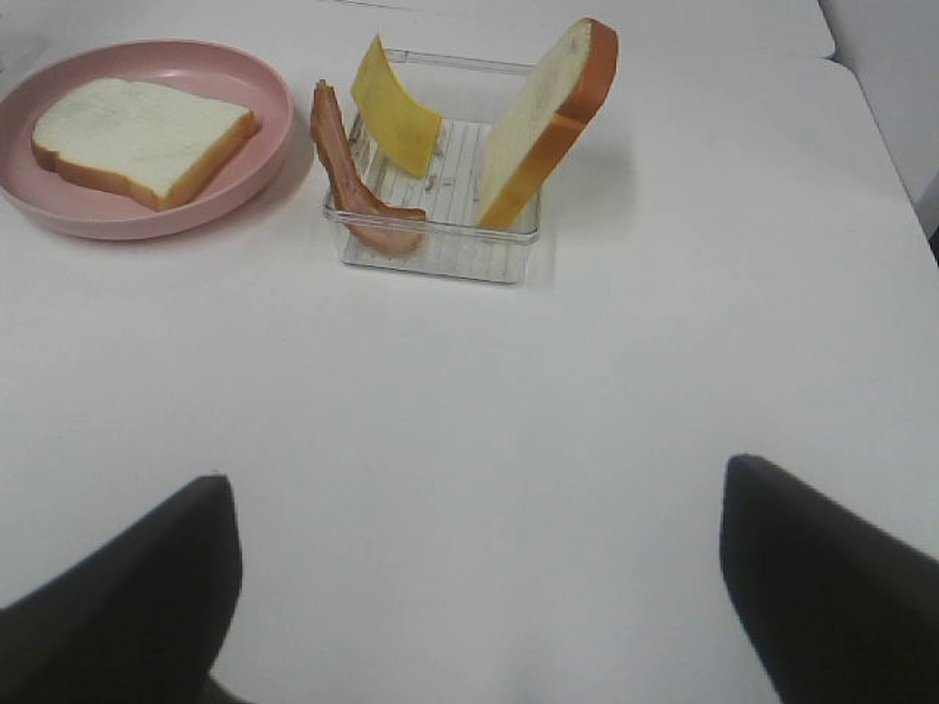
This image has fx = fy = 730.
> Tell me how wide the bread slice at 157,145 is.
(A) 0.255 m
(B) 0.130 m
(B)
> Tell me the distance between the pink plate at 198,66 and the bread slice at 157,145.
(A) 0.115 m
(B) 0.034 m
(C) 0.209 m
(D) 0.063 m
(A)
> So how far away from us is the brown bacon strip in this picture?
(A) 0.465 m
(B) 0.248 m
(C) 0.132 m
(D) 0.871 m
(A)
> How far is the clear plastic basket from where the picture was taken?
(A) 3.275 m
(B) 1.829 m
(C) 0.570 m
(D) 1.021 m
(C)
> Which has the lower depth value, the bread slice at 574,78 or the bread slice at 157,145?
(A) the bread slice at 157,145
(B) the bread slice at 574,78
(B)
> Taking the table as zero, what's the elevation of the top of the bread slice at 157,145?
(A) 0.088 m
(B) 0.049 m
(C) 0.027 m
(C)
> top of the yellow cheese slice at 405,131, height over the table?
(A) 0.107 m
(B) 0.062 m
(B)
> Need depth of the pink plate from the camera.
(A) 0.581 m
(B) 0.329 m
(A)
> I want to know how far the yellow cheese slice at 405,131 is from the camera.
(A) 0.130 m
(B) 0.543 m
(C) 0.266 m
(B)
